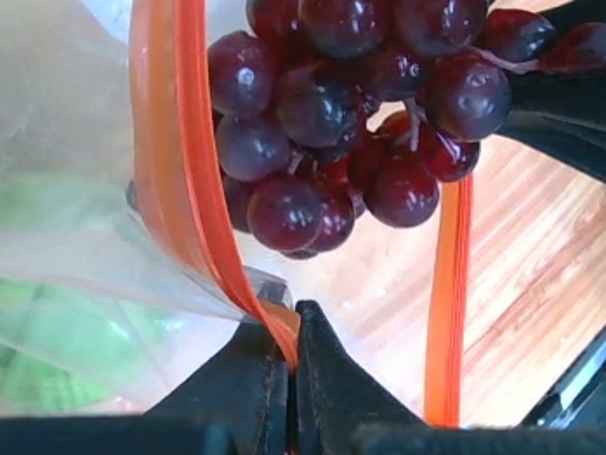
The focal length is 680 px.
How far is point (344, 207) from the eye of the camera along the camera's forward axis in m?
0.161

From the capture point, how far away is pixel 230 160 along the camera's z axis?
0.499ft

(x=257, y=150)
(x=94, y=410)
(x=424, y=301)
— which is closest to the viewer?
(x=257, y=150)

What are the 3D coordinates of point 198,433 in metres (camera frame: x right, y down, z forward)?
(-0.006, 0.011, 0.037)

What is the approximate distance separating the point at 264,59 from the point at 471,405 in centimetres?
35.8

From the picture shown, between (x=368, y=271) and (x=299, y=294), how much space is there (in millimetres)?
50

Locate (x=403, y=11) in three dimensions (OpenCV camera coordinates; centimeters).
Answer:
(1.9, -4.0, 12.6)

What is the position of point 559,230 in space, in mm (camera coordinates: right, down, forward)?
(190, 2, 502)

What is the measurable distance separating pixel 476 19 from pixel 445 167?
4.1 cm

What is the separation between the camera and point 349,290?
406 mm

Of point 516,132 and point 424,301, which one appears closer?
point 516,132

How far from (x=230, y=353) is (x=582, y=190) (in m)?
0.473

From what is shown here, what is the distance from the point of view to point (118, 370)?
12.81 inches

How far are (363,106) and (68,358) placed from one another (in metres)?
0.223

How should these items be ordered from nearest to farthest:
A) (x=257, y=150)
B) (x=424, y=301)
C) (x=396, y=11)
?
(x=396, y=11) → (x=257, y=150) → (x=424, y=301)

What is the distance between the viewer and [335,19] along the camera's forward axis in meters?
0.127

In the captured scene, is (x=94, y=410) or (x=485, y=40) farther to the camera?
(x=94, y=410)

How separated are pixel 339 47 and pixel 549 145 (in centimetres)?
7.6

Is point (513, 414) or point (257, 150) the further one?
point (513, 414)

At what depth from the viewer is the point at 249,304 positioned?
0.116 m

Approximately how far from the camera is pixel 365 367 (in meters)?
0.407

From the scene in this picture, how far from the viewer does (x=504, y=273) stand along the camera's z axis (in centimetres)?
47.1

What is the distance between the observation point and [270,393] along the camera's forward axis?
91mm
